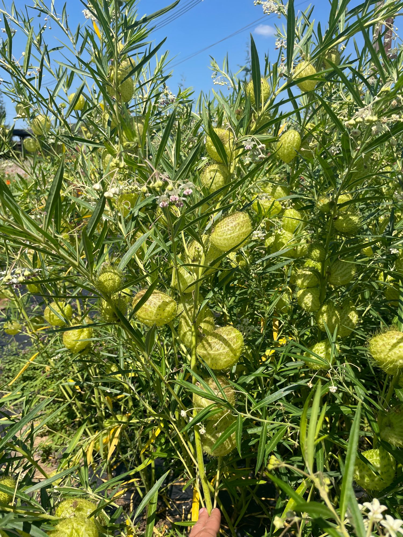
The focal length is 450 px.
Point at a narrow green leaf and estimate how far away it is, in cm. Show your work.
Position in the image: (349, 464)
Edge pixels: (341, 518), (358, 403)
Size in pixels = √((358 − 341)² + (518 − 403)²) = 116 px
True size ≈ 8.0 cm
Depth = focal length × true size / size in pixels = 450 × 8.0 / 116 = 31.0 cm
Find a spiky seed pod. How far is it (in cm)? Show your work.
Position in the image: (79, 510)
Edge pixels: (57, 505), (107, 516)
Size in pixels = √((107 − 57)² + (516 − 505)²) = 51 px
True size ≈ 5.6 cm
Depth = focal length × true size / size in pixels = 450 × 5.6 / 51 = 49.4 cm
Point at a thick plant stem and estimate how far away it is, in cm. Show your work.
Position in the image: (197, 432)
Edge pixels: (195, 302), (208, 513)
Size in pixels = √((208 − 195)² + (513 − 302)²) = 211 px
True size ≈ 27.0 cm
Depth = focal length × true size / size in pixels = 450 × 27.0 / 211 = 57.6 cm
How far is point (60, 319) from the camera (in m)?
0.805
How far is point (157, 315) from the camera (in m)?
0.533
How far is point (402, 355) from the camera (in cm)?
49.6
